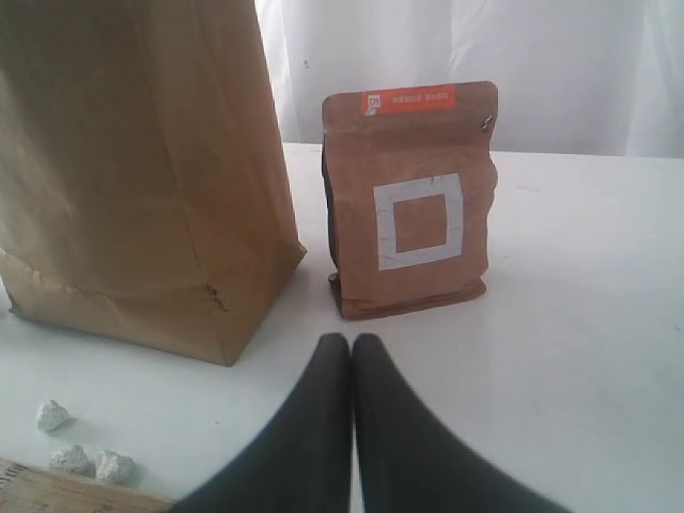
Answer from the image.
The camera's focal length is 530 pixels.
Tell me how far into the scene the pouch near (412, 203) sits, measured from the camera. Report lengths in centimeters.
roughly 39.2 cm
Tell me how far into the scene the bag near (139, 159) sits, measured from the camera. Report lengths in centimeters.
roughly 29.8 cm
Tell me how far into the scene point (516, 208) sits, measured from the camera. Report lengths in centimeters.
roughly 59.6 cm
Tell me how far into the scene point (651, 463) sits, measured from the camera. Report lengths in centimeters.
roughly 30.7 cm
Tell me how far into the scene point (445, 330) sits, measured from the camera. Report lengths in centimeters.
roughly 41.4 cm
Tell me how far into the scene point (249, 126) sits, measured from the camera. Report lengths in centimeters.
roughly 38.0 cm
